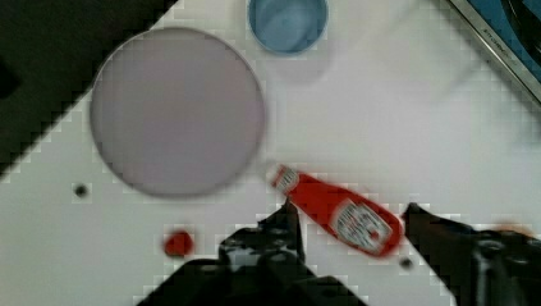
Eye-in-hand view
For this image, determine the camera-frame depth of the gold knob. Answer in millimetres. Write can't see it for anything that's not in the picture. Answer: can't see it
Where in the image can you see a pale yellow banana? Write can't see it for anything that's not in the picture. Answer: can't see it
